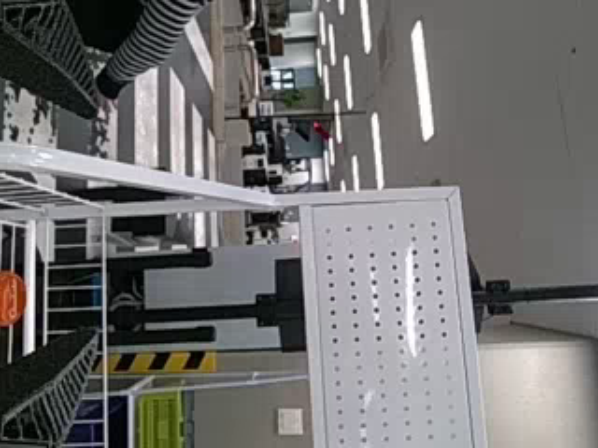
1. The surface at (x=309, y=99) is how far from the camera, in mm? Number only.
9249
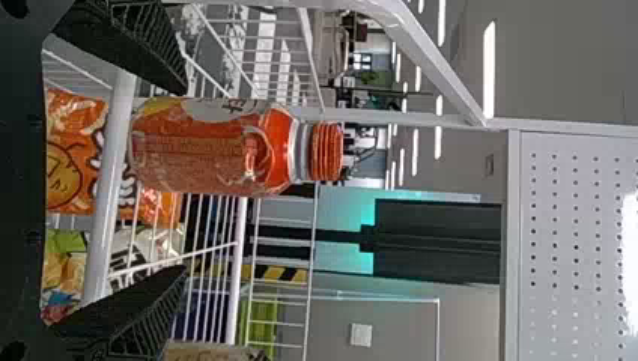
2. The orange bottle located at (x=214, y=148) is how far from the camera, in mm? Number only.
189
